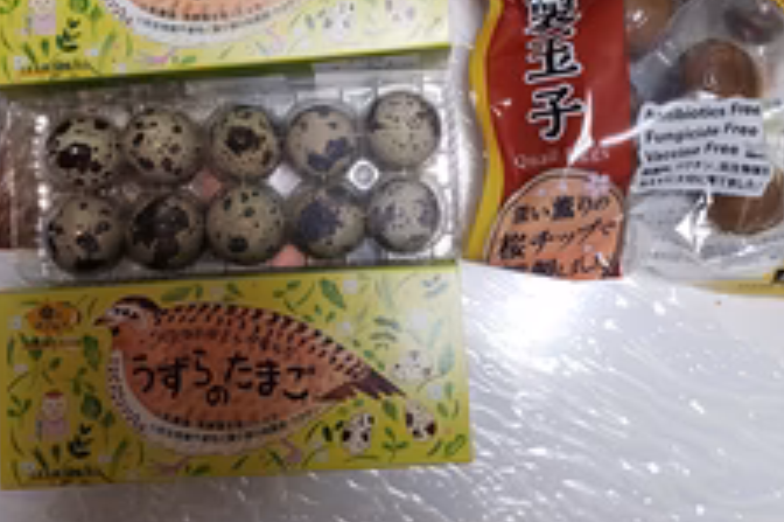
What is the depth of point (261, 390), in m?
0.325
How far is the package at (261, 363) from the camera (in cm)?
34.3
